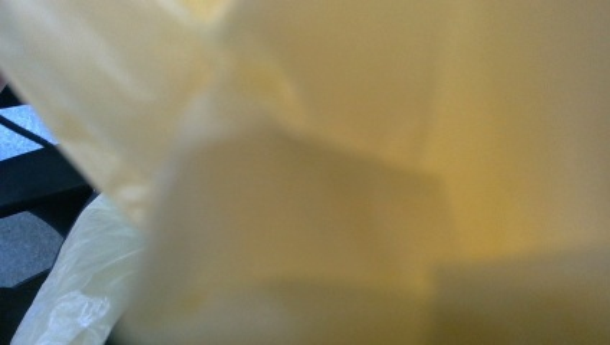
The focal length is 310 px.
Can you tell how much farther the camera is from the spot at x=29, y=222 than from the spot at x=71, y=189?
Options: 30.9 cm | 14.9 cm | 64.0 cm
64.0 cm

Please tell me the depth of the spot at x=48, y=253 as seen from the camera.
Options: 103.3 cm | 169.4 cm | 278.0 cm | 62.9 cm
103.3 cm

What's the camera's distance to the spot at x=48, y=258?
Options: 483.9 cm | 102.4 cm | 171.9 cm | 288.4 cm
102.4 cm

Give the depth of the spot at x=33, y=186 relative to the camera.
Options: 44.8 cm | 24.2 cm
44.8 cm

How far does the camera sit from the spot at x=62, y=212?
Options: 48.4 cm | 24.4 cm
48.4 cm

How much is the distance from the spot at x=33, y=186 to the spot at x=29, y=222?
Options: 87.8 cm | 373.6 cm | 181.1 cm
87.8 cm

